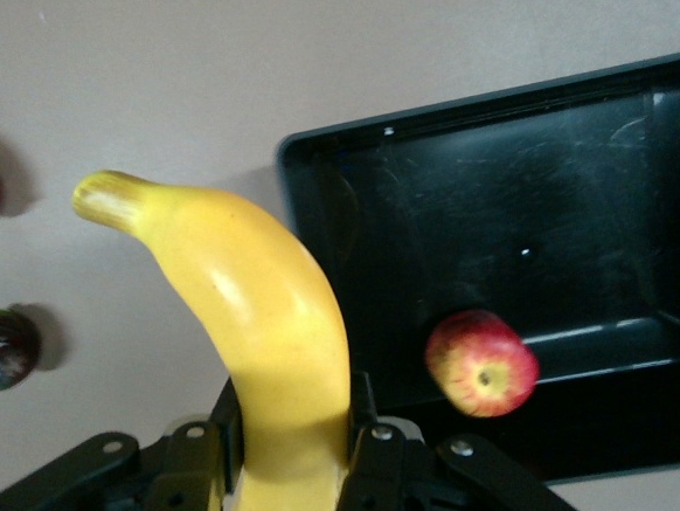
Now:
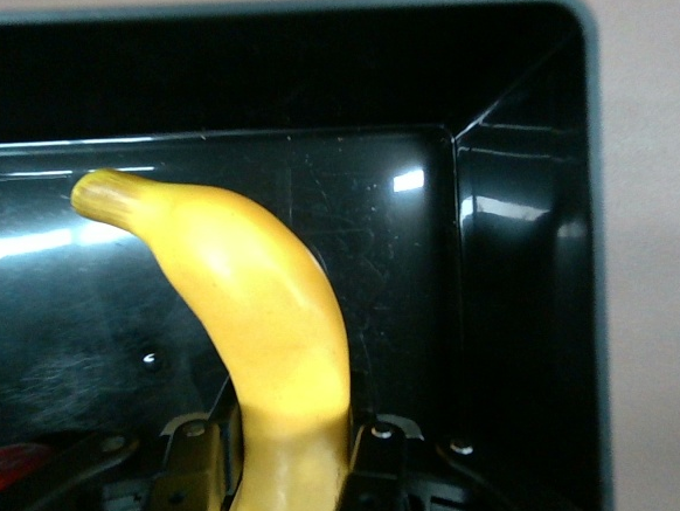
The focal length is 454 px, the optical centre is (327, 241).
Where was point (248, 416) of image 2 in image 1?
moved
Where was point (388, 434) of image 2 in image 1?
on the gripper
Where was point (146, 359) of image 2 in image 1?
[523, 252]
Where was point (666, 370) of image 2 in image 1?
out of view
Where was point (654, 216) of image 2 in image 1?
out of view
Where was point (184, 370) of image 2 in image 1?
[546, 256]
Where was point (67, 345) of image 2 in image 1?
[471, 252]
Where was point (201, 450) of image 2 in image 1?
on the gripper
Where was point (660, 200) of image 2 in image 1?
out of view
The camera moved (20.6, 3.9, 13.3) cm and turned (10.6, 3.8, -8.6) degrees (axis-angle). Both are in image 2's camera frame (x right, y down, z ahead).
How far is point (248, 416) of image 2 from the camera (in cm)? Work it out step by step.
In image 1: it moved, so can't triangulate
Estimated depth ~ 13.4 cm
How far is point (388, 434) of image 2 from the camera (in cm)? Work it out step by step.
In image 1: it moves with the camera, so can't triangulate
Estimated depth ~ 11.7 cm
